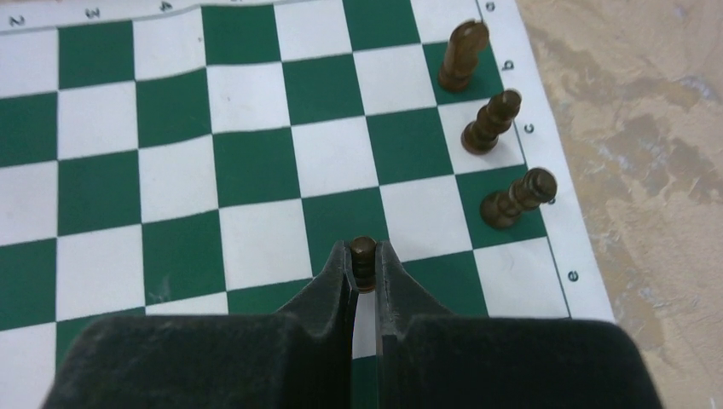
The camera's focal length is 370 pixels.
I want to know how far the surface at [372, 370] is from the camera.
A. 156 mm
B. 259 mm
C. 431 mm
A
Where along the depth axis is the surface at [423, 227], counting from the camera?
A. 34 mm
B. 100 mm
C. 58 mm
D. 172 mm
D
Compute the norm of the vector from the surface at [390, 188] to the surface at [324, 24].
A. 97 mm
B. 49 mm
C. 35 mm
D. 69 mm
A
depth from camera for the surface at [30, 192]
A. 35 mm
B. 77 mm
C. 168 mm
C
Estimate, in the real 3D scene, the distance from the surface at [423, 227] to the surface at [494, 250].
A. 35 mm
B. 49 mm
A
Answer this for the image: the surface at [494, 250] closer to the camera than the surface at [411, 18]?
A. No
B. Yes
B
